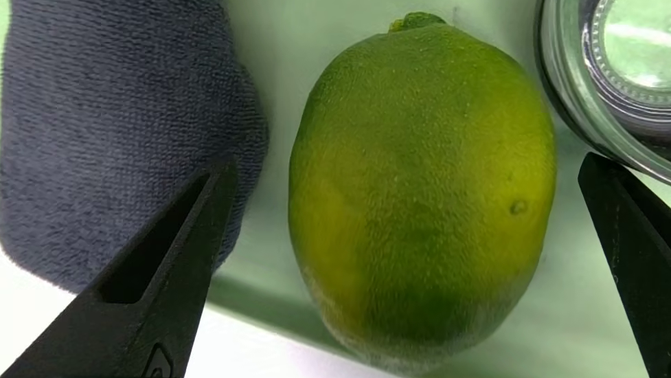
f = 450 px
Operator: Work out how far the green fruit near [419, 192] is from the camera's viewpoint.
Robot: 0.085 m
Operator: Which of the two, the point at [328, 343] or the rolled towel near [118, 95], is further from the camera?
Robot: the point at [328, 343]
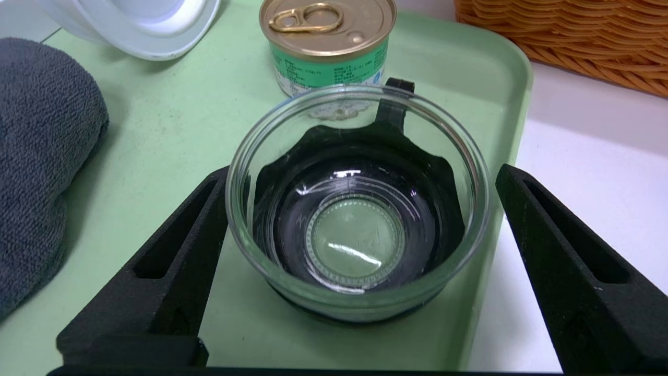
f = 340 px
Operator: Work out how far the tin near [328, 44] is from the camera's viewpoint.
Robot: 0.154 m
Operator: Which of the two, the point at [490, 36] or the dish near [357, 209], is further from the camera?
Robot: the point at [490, 36]
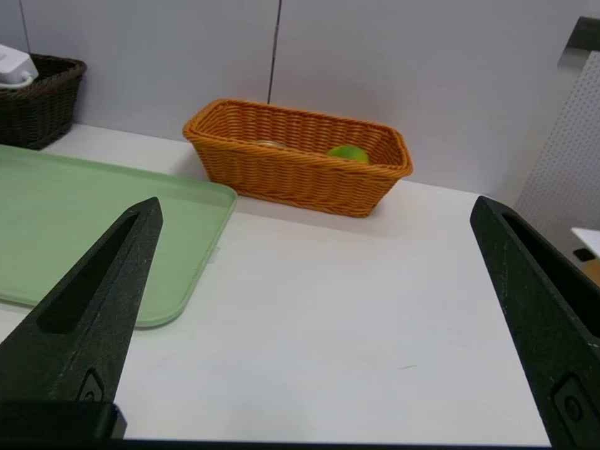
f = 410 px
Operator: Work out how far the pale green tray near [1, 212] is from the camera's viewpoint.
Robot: 0.435 m
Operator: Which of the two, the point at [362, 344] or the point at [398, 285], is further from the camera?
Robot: the point at [398, 285]
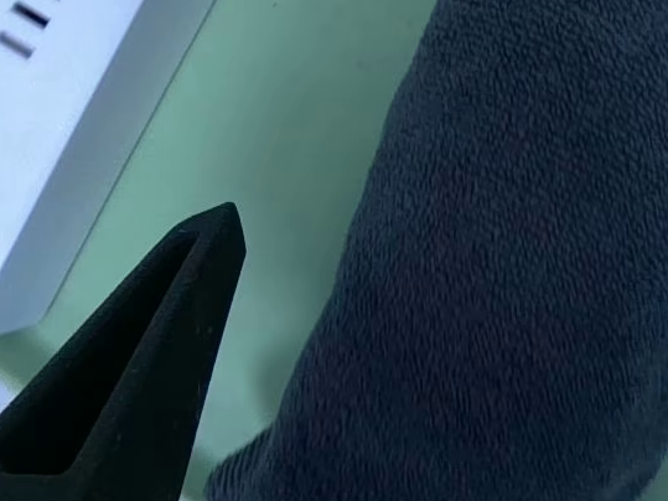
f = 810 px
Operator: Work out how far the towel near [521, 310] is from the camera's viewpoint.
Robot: 0.122 m
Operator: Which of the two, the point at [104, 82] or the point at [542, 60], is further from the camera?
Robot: the point at [104, 82]
